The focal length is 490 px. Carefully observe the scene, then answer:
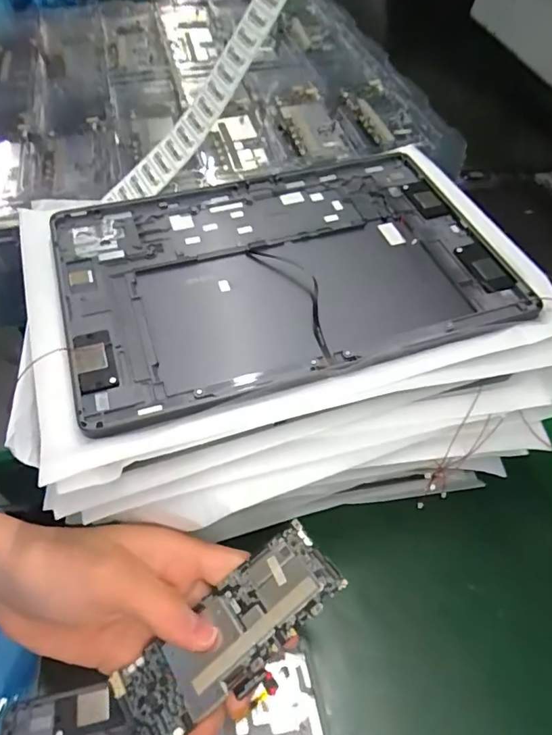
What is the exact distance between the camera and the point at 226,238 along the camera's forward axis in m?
0.315

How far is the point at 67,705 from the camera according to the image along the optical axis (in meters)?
0.269

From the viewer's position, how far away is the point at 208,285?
0.292 metres

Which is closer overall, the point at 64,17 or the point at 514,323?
the point at 514,323

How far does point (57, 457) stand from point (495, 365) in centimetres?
21.5

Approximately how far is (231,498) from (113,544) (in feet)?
0.207

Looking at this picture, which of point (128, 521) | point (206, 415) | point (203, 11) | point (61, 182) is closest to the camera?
point (206, 415)

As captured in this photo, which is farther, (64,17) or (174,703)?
(64,17)

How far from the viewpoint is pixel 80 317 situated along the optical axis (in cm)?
26.7

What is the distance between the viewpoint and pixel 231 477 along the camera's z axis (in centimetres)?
24.9

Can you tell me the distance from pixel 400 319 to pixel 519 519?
189mm

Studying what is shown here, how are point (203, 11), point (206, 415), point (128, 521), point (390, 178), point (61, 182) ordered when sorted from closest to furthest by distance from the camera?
point (206, 415) < point (128, 521) < point (390, 178) < point (61, 182) < point (203, 11)

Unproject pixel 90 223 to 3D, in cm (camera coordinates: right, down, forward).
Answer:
(-11.9, -9.3, 31.4)

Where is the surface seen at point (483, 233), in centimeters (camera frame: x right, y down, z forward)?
(13.1, -8.5, 31.6)

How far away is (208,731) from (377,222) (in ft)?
0.982

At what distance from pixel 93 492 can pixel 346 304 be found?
16.8cm

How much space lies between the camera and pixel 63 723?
26.2 cm

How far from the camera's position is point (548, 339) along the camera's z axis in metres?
0.265

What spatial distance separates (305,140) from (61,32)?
1.238ft

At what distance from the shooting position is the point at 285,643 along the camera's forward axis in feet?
0.795

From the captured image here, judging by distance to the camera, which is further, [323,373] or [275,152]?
[275,152]

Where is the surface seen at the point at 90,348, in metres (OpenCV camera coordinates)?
(-0.096, -0.010, 0.254)

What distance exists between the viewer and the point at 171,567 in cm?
25.0
